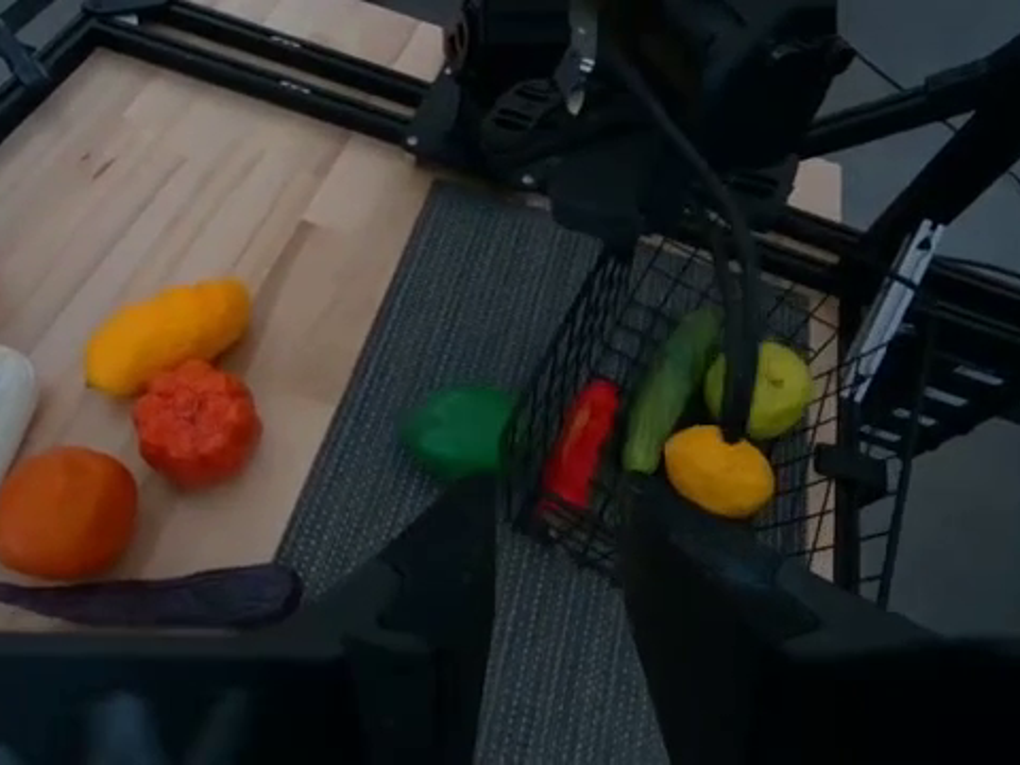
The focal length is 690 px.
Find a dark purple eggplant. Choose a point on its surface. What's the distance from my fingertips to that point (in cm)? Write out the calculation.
Where the fingertips would meet: pixel (563, 509), depth ≈ 11.0 cm
Dark purple eggplant: pixel (247, 596), depth ≈ 39.0 cm
Ahead = object depth − fingertip depth = 39.0 − 11.0 = 28.0 cm
Right of the fingertips ≈ -15.3 cm
Down from the fingertips ≈ 9.9 cm
Distance = √(ahead² + right² + down²) = √(28.0² + (-15.3)² + 9.9²) = 33.4 cm
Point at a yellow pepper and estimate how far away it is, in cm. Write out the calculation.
Position in the image: (177, 328)
Edge pixels: (85, 370), (250, 296)
Size in pixels = √((250 − 85)² + (370 − 296)²) = 181 px
Real size ≈ 11.4 cm
Depth = focal length × real size / size in pixels = 690 × 11.4 / 181 = 43.5 cm
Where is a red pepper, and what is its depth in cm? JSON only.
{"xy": [572, 464], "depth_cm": 47.3}
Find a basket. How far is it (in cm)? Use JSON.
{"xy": [649, 285], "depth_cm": 60.1}
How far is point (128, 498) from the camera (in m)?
0.397
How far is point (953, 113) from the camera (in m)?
0.475
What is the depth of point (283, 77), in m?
0.632
